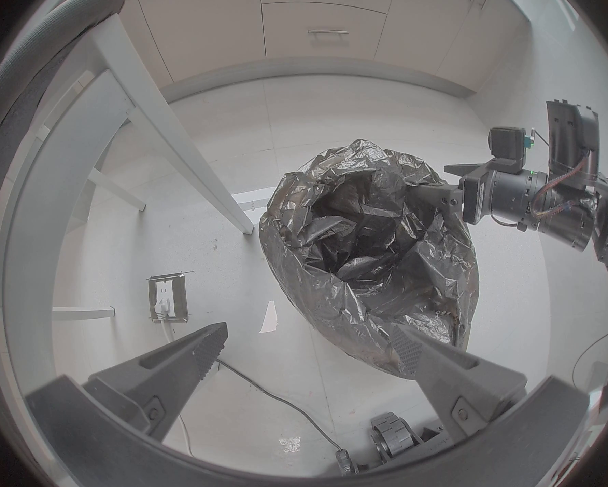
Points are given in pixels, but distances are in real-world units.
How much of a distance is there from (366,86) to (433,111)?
13.54 inches

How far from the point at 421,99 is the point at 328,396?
4.031ft

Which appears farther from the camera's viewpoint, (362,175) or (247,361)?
(247,361)

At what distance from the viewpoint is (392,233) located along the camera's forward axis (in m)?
0.22

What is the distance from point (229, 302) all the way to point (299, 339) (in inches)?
6.94

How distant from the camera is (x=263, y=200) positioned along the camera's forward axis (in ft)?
1.44

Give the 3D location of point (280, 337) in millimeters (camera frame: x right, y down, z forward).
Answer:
(-52, 206, 359)

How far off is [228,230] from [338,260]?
302mm

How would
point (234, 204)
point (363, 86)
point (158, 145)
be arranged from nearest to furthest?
1. point (158, 145)
2. point (234, 204)
3. point (363, 86)

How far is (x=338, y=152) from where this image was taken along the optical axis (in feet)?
0.59

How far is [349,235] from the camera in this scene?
0.640ft

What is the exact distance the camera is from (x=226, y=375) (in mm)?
329

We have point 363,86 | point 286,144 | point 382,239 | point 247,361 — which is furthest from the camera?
point 363,86

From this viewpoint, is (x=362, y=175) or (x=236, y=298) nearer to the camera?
(x=362, y=175)

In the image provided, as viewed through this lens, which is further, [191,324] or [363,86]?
[363,86]

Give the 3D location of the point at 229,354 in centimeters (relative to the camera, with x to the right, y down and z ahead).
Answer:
(-16.9, 25.3, 34.3)

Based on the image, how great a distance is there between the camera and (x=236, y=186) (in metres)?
0.45

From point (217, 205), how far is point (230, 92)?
66.7 centimetres

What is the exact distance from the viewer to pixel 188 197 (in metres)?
0.43

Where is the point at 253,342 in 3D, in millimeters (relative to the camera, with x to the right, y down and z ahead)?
(-112, 220, 353)

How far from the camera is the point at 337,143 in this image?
502 mm

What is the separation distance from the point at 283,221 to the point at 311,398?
0.41m

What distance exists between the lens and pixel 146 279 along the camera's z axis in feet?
1.22
